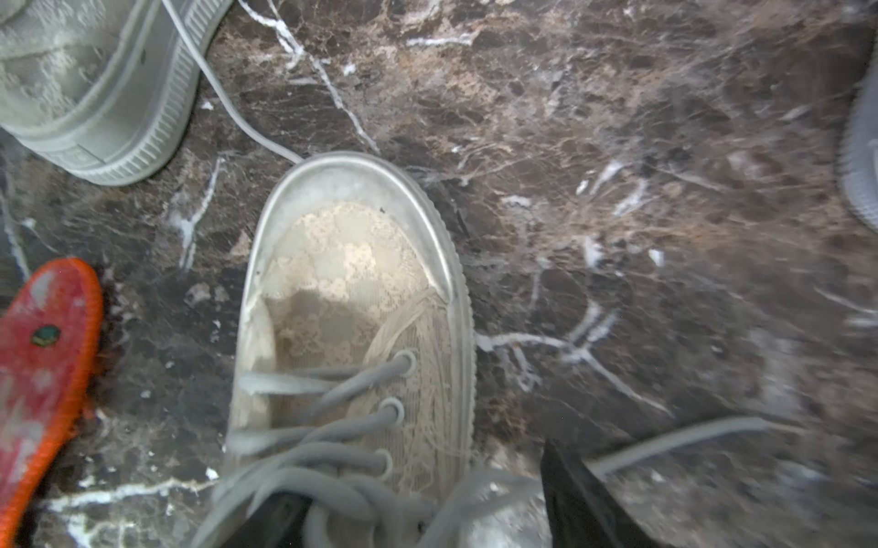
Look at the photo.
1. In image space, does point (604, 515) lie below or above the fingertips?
below
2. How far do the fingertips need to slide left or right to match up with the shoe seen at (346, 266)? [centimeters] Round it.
4 left
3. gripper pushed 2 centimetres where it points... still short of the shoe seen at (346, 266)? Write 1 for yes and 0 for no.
1
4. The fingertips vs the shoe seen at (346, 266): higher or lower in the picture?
lower
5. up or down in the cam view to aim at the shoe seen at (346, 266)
up
